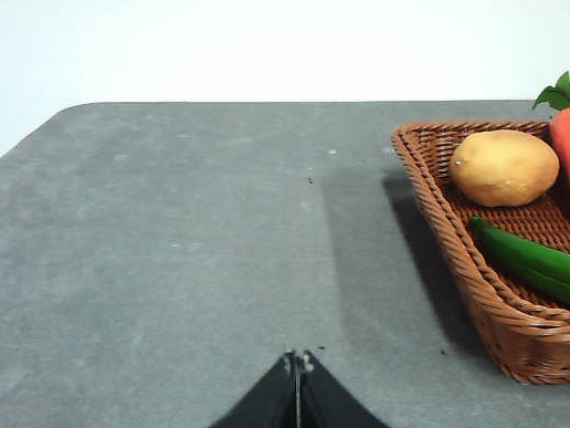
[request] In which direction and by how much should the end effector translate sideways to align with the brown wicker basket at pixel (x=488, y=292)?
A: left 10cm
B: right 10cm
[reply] B
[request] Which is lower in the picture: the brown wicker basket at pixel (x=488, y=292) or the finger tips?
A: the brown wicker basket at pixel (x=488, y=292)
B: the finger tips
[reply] B
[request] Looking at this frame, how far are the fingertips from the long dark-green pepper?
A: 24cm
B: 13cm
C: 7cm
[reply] A
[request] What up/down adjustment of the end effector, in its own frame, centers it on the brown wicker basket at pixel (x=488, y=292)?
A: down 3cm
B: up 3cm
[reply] A
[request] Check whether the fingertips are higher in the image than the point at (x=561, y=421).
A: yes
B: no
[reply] A
